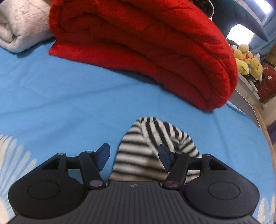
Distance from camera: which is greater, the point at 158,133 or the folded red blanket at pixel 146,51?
The more distant is the folded red blanket at pixel 146,51.
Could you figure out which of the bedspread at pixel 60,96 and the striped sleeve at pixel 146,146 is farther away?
The bedspread is the farther one.
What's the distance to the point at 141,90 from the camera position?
The depth is 31.8 cm.
